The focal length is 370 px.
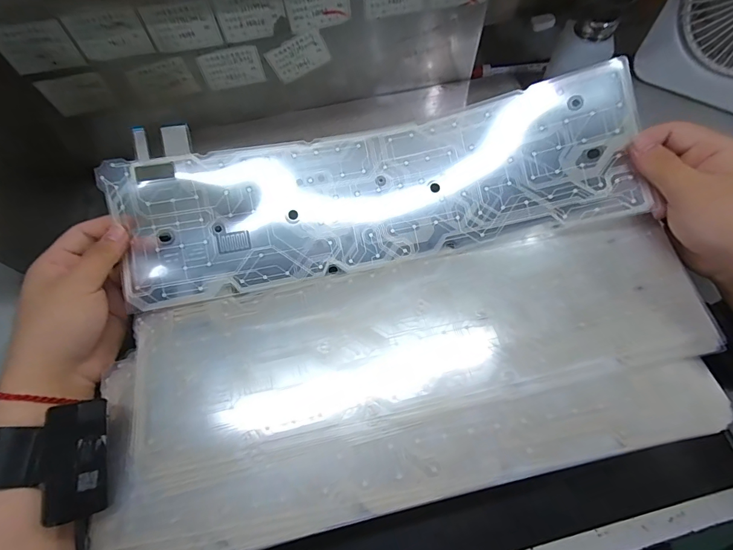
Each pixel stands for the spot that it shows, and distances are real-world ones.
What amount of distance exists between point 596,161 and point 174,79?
0.40 m

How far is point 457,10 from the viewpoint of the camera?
37.8 cm

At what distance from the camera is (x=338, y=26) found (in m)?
0.37

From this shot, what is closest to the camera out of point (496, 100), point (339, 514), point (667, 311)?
point (339, 514)

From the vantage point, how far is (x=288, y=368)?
284mm

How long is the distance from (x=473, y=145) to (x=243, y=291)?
233 mm

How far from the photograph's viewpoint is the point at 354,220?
0.32 m

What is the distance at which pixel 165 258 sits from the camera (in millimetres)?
308

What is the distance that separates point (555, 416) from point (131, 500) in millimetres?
294

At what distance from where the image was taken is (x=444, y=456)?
0.25 metres

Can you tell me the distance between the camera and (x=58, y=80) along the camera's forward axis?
1.169 feet

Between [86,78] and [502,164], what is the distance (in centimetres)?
40.2

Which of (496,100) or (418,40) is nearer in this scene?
(496,100)

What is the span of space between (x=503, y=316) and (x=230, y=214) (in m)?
0.24

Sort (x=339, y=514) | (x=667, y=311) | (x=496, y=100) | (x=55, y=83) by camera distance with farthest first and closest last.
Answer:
(x=55, y=83) > (x=496, y=100) > (x=667, y=311) > (x=339, y=514)

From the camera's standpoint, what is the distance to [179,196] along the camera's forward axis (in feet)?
1.02

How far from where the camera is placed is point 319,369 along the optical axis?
28.2cm

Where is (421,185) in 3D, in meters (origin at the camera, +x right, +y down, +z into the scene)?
(0.048, -0.078, 0.325)

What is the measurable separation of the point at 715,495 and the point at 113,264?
1.613 feet

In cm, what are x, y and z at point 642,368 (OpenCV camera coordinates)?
(20.3, 6.9, 27.4)

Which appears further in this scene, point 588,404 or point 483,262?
point 483,262

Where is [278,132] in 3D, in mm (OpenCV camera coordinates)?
(-102, -164, 430)

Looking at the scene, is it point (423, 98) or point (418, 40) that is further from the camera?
point (423, 98)
